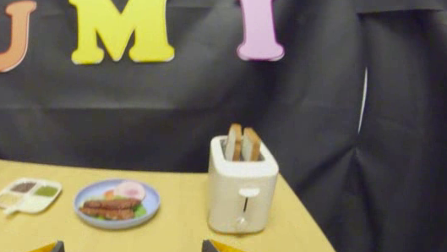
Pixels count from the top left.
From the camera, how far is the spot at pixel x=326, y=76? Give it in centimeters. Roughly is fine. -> 92
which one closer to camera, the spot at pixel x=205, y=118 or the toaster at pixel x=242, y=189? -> toaster at pixel x=242, y=189
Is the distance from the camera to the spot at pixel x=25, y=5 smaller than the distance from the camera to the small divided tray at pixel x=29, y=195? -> no
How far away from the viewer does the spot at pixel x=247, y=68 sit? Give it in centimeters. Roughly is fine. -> 88
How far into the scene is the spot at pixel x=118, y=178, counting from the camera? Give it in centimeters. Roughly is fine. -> 66
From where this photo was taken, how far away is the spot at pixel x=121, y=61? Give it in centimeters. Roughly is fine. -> 81
